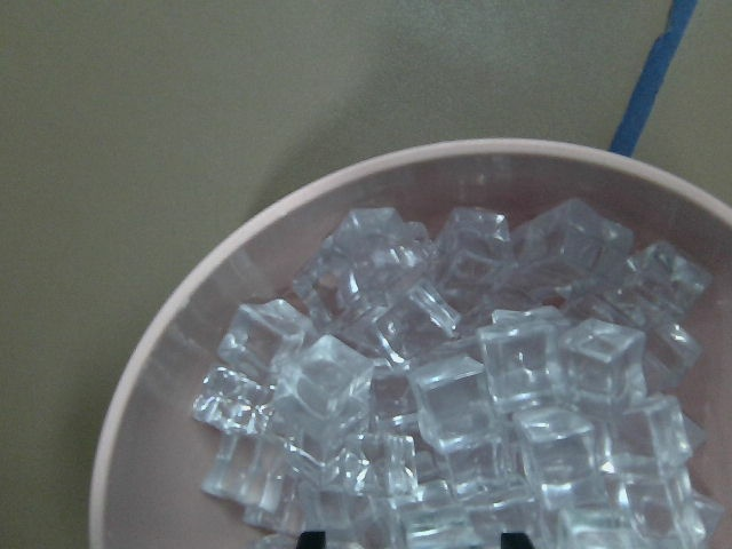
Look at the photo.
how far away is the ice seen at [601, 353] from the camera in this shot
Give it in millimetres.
approximately 163 millimetres
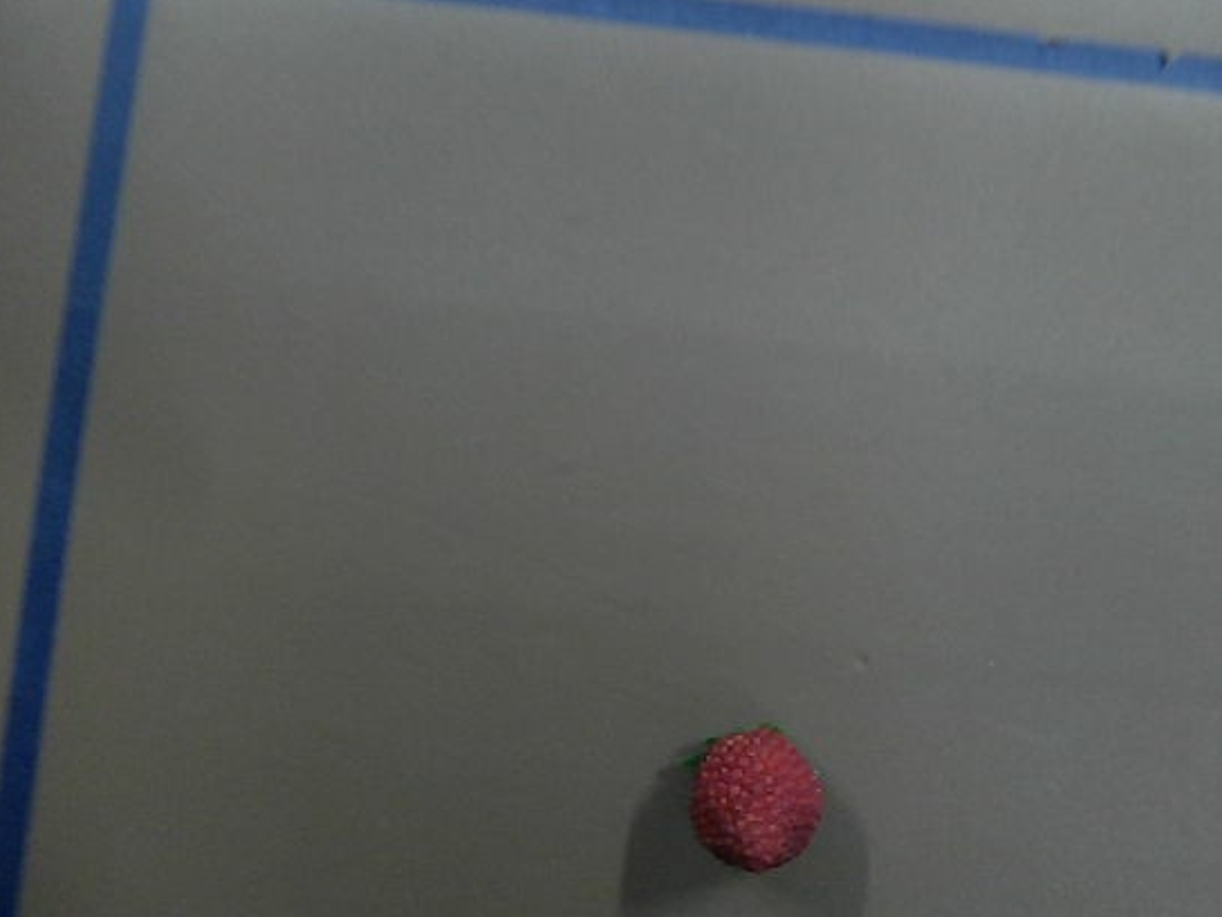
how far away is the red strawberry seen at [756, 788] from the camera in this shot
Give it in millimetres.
approximately 235 millimetres
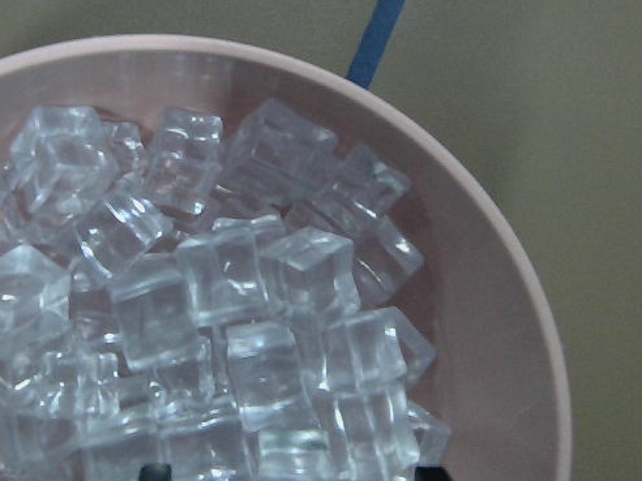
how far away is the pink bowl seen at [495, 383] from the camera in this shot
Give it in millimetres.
approximately 169 millimetres
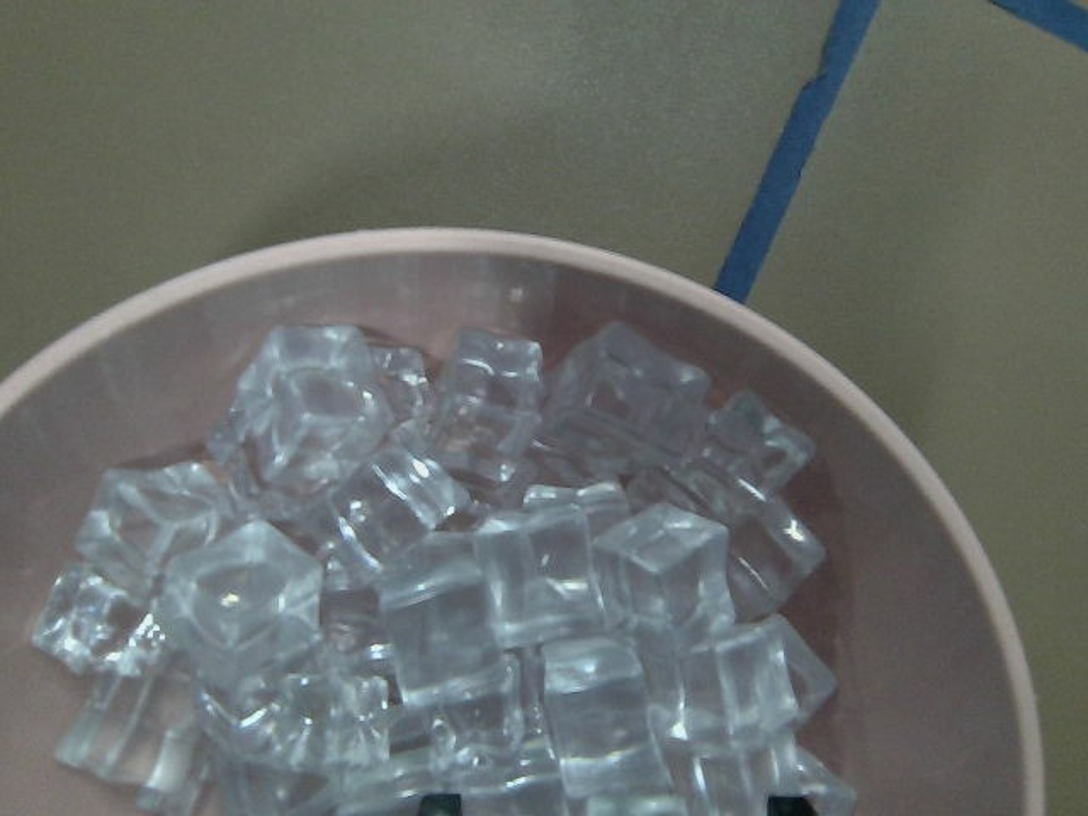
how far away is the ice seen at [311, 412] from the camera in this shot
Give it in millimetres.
approximately 153 millimetres
